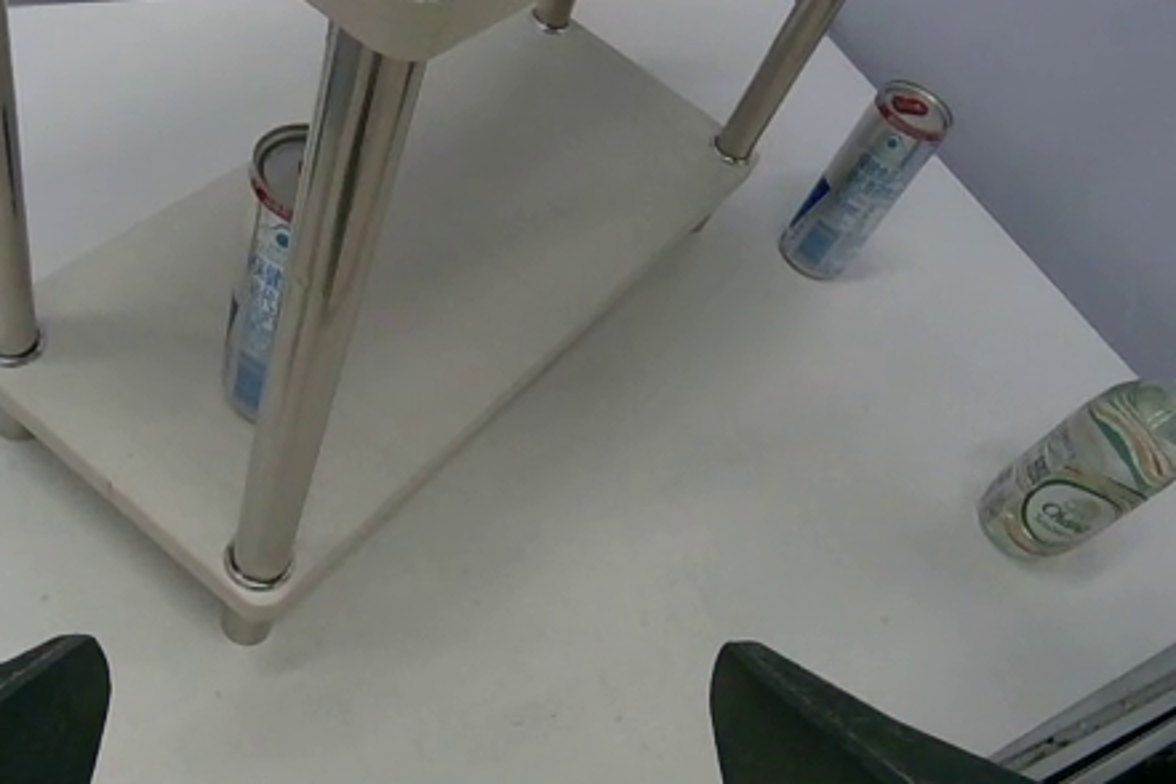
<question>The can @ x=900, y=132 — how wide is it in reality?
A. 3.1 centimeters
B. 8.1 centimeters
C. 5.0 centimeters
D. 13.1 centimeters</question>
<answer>C</answer>
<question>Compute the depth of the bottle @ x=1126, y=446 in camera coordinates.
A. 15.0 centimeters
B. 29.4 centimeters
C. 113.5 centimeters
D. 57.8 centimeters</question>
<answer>D</answer>
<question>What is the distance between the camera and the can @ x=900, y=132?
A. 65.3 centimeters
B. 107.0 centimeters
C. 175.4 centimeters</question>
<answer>A</answer>
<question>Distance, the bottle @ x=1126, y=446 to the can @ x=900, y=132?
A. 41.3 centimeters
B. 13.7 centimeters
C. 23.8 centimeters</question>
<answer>C</answer>
